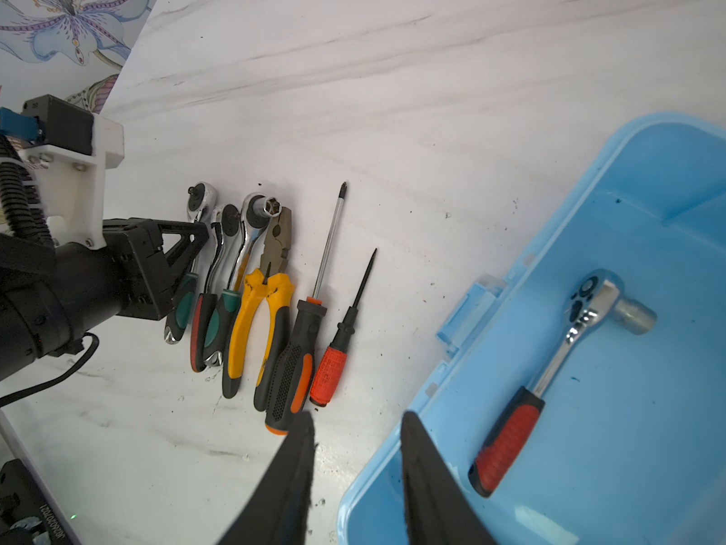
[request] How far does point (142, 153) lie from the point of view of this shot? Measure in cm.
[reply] Depth: 36.5 cm.
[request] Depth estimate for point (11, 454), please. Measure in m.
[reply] Maybe 0.344 m.
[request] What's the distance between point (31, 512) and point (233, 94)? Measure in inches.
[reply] ~18.4 in
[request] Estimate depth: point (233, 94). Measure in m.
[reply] Somewhere near 0.333 m.
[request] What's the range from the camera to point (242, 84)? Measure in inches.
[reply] It's 13.0 in away.
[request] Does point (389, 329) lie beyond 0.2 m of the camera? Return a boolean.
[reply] True
